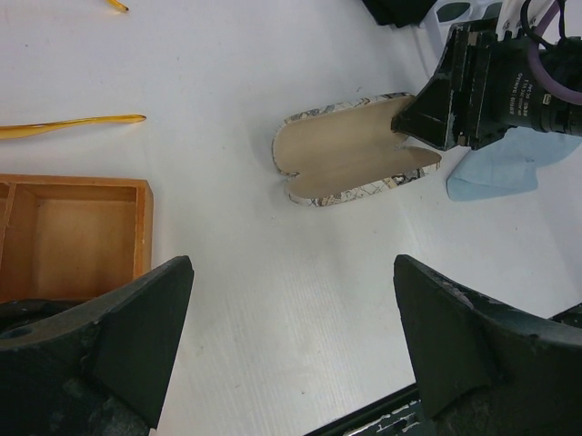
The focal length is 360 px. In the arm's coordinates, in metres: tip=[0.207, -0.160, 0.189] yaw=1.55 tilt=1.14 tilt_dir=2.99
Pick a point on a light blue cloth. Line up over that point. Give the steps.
Light blue cloth: at (491, 173)
Spot straight below the gripper: (239, 285)
Gap right in the picture ≈ 0.289 m
Gap up in the picture ≈ 0.129 m
Picture right, in the arm's axes = (cos(yaw), sin(yaw)) = (cos(1.55), sin(1.55)) = (0.021, 1.000)
Picture up, in the arm's axes = (-sin(yaw), cos(yaw)) = (-1.000, 0.021)
Move = gap right * picture right + gap up * picture up = 0.289 * (0.021, 1.000) + 0.129 * (-1.000, 0.021) = (-0.123, 0.292) m
Goal = tip + move = (0.207, -0.160) + (-0.123, 0.292) = (0.084, 0.132) m
Length of the move = sqrt((-0.123)^2 + 0.292^2) = 0.317 m
Lined up before the move (within 0.02 m)? 0.317 >= 0.02, so no
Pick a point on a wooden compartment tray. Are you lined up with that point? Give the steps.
Wooden compartment tray: at (144, 227)
Spot straight below the gripper: (239, 285)
Gap right in the picture ≈ -0.077 m
Gap up in the picture ≈ 0.039 m
Picture right, in the arm's axes = (cos(yaw), sin(yaw)) = (cos(1.55), sin(1.55)) = (0.021, 1.000)
Picture up, in the arm's axes = (-sin(yaw), cos(yaw)) = (-1.000, 0.021)
Move = gap right * picture right + gap up * picture up = -0.077 * (0.021, 1.000) + 0.039 * (-1.000, 0.021) = (-0.041, -0.076) m
Goal = tip + move = (0.207, -0.160) + (-0.041, -0.076) = (0.166, -0.236) m
Length of the move = sqrt((-0.041)^2 + (-0.076)^2) = 0.086 m
Lined up (within 0.02 m)? 0.086 >= 0.02, so no
